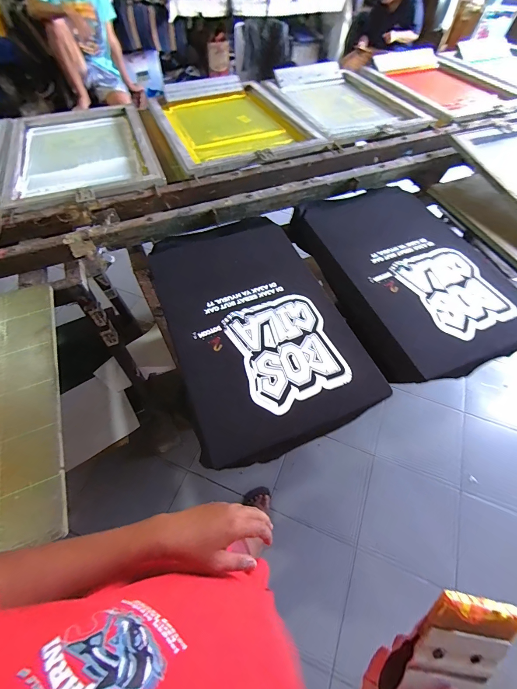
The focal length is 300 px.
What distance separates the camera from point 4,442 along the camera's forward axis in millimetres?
558

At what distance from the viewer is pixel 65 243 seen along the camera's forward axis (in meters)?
0.782

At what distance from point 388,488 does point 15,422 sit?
1.427m

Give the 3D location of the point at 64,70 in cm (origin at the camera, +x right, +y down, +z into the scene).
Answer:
(-120.2, -169.8, 184.2)

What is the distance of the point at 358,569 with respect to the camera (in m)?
1.204

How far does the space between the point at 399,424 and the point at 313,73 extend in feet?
5.676

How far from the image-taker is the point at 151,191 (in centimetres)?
90.7

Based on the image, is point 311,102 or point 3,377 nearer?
point 3,377

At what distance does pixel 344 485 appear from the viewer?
4.474ft

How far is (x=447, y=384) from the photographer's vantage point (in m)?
1.602

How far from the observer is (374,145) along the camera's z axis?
1.061 metres

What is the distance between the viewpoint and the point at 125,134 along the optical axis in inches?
44.24

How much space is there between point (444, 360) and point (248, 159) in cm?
84.4

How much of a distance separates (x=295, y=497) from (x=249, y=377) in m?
0.956

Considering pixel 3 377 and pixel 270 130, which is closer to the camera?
pixel 3 377

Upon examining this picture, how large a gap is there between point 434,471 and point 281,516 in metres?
0.766

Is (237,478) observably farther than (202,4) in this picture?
No

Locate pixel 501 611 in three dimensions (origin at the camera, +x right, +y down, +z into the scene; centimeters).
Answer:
(22.6, 24.9, 27.8)

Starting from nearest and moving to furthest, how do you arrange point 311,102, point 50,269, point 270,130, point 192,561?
point 192,561
point 50,269
point 270,130
point 311,102

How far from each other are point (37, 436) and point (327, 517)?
3.923 ft

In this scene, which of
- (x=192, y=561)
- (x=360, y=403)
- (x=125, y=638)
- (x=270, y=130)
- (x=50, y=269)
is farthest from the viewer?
(x=270, y=130)

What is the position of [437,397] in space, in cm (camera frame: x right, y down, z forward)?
(94.1, 27.7, 156.3)

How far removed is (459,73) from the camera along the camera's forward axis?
145.5cm
